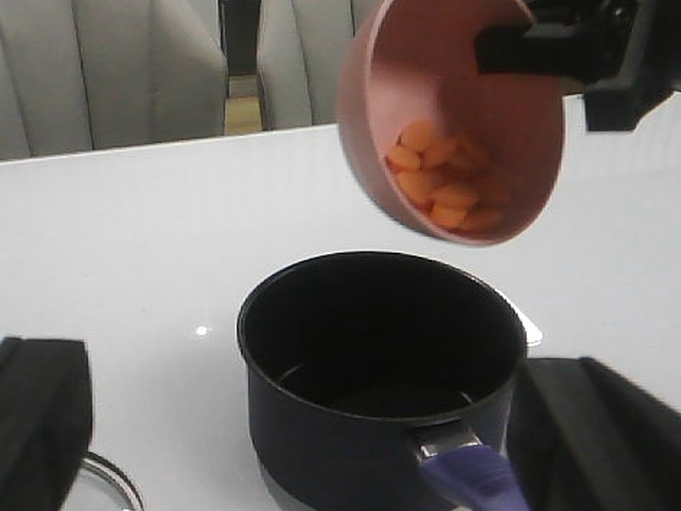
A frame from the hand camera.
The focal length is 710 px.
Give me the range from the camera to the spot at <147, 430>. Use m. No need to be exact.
0.45 m
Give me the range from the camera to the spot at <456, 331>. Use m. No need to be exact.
0.47 m
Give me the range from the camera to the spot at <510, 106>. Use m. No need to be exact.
0.37 m
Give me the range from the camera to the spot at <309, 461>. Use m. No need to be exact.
0.38 m
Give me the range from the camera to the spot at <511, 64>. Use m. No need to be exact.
0.36 m
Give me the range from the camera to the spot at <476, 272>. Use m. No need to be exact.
0.63 m
